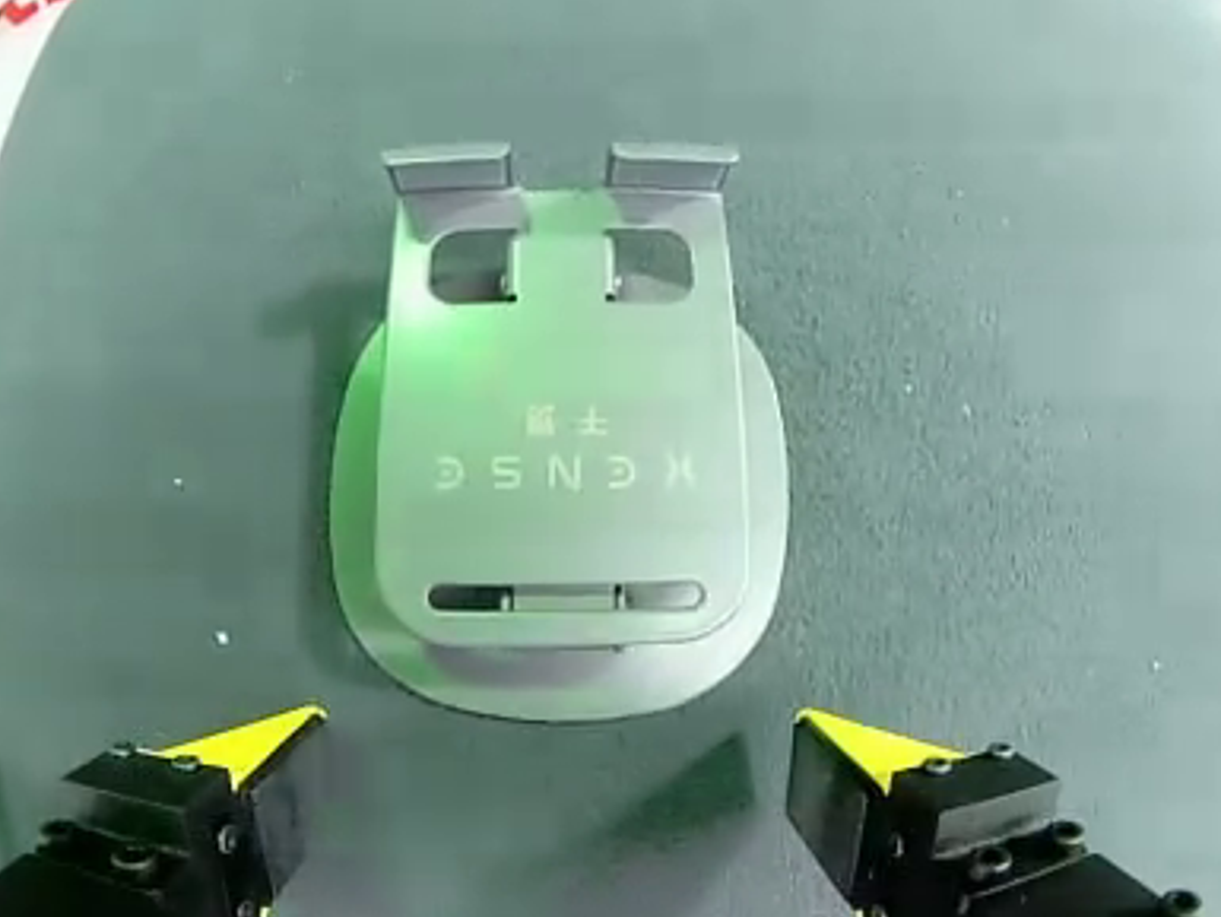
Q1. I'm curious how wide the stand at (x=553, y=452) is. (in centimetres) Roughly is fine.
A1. Looks like 8 cm.

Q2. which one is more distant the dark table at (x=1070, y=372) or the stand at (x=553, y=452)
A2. It would be the dark table.

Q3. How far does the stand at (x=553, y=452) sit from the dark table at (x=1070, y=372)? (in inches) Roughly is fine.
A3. Around 5 in, point to point.

